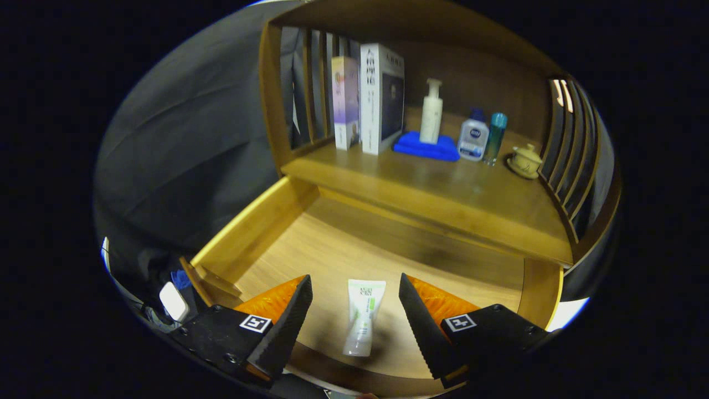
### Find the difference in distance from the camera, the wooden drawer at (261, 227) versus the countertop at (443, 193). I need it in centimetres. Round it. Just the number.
4

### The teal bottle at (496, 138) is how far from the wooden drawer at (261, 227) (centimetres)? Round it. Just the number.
51

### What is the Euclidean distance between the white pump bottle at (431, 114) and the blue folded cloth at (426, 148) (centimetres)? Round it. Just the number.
10

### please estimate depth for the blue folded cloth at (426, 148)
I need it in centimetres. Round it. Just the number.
33

